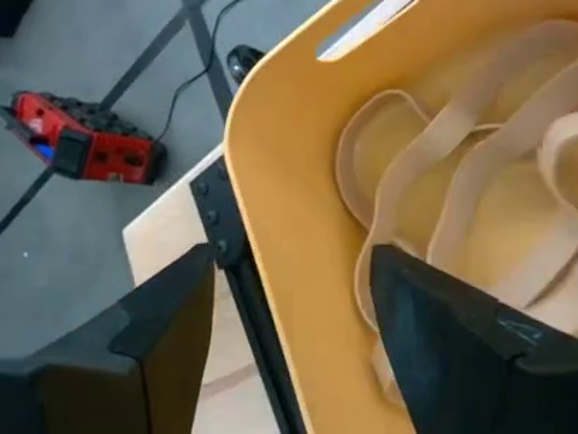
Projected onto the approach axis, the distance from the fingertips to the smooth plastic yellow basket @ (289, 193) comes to 3.5 inches.
